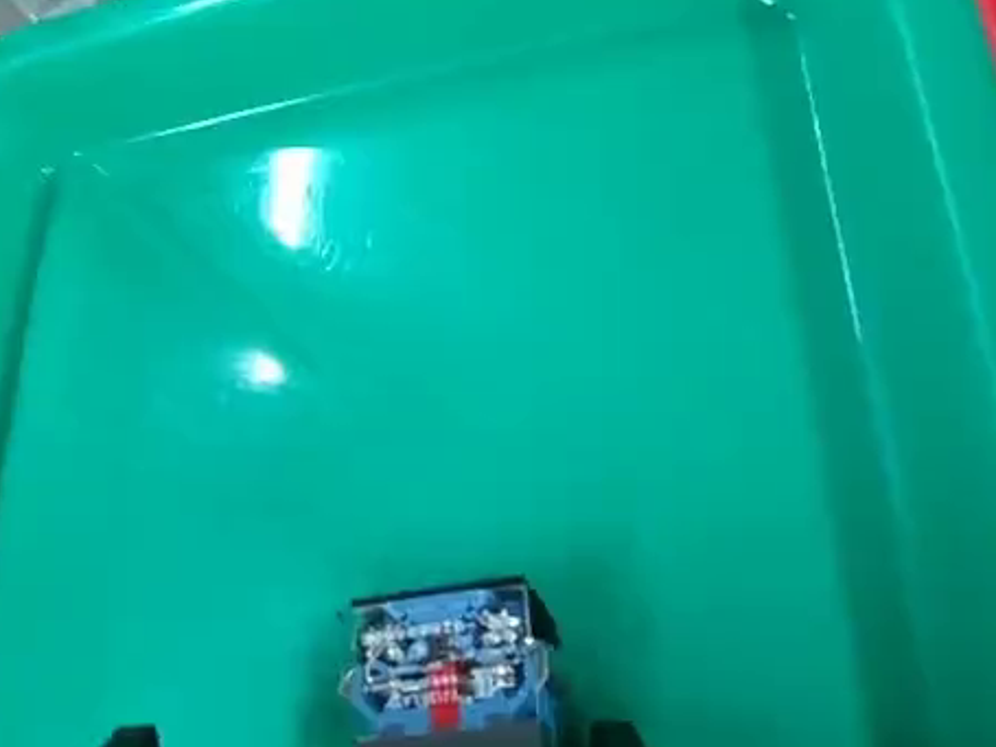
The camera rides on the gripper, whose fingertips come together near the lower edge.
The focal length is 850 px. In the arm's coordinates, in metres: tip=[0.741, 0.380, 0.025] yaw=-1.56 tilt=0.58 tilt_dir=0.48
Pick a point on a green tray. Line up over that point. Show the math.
Green tray: pixel (384, 421)
Spot straight below the gripper: (383, 743)
Offset right in the image ≈ -0.005 m
Offset up in the image ≈ 0.071 m
Image right, in the arm's axes = (cos(yaw), sin(yaw)) = (cos(-1.56), sin(-1.56)) = (0.011, -1.000)
Image up, in the arm's axes = (-sin(yaw), cos(yaw)) = (1.000, 0.011)
Move = offset right × image right + offset up × image up = -0.005 × (0.011, -1.000) + 0.071 × (1.000, 0.011) = (0.071, 0.006) m
New position = tip + move = (0.741, 0.380) + (0.071, 0.006) = (0.812, 0.386) m
Length of the move = √(0.071² + 0.006²) = 0.071 m
Lined up to begin with (within 0.02 m)? 0.071 ≥ 0.02, so no
